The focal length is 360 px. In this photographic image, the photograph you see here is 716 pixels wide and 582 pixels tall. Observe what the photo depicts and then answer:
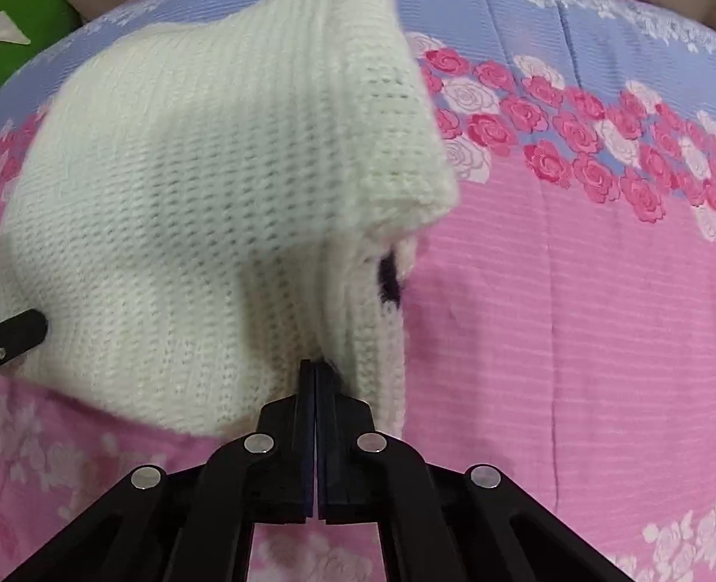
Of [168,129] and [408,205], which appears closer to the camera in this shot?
[408,205]

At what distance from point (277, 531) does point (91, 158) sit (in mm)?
182

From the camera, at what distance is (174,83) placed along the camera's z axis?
0.401 feet

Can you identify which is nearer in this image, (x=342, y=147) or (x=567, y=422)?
(x=342, y=147)

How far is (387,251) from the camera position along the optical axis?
10.5 cm

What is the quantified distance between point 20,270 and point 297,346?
0.461 feet

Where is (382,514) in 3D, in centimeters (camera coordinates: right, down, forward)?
(0.6, 4.6, 6.4)

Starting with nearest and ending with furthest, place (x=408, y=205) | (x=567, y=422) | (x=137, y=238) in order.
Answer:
1. (x=408, y=205)
2. (x=137, y=238)
3. (x=567, y=422)

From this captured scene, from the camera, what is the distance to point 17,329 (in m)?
0.108

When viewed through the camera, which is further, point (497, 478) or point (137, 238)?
point (137, 238)

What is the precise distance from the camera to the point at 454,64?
0.208m

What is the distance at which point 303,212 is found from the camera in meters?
0.100

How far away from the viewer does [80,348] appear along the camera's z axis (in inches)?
4.76

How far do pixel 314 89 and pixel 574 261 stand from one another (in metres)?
0.144

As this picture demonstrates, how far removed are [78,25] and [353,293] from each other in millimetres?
704

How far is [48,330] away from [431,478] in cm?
17.3

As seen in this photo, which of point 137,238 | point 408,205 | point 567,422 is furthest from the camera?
point 567,422

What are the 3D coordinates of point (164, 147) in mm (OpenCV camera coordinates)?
(-71, -54, 113)

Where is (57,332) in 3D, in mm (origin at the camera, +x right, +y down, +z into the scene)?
(-137, 21, 123)

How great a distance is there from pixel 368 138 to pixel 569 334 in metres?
0.127

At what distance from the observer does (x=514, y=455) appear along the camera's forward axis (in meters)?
0.133

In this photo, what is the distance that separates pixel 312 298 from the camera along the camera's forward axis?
107 mm

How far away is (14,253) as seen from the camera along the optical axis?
111 mm
